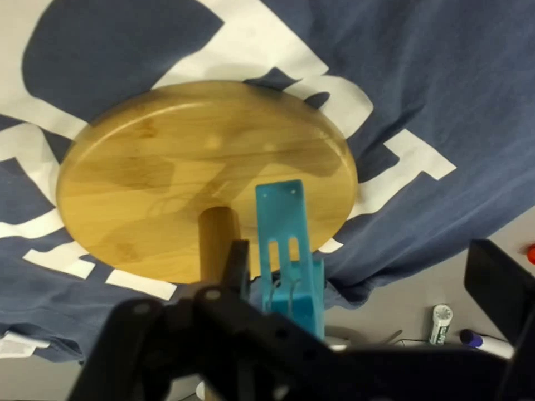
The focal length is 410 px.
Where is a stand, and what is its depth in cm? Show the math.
Location: (193, 156)
Opposite edges: (57, 197), (355, 165)
Size in pixels = sqrt((355 - 57)**2 + (197 - 165)**2) = 300 px
Actual size ~ 15.1 cm
Distance from the camera = focal length * actual size / size in pixels = 410 * 15.1 / 300 = 20.6 cm
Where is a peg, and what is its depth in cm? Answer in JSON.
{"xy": [219, 244], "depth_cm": 21.0}
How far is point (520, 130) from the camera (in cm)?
22.8
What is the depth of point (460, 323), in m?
0.475
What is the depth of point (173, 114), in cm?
17.3
